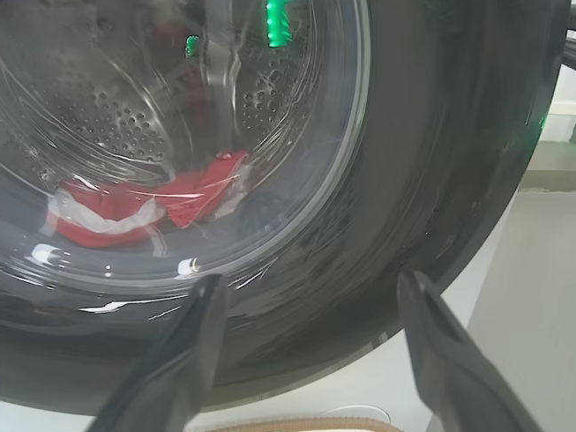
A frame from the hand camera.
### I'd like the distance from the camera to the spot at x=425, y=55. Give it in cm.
23.6 cm

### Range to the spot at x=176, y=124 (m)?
0.357 m

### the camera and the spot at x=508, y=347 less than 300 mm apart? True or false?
False

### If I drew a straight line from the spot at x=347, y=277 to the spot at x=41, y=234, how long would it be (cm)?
23.6 cm

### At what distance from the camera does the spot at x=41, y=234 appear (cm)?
33.9 cm

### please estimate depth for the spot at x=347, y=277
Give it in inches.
12.3 in

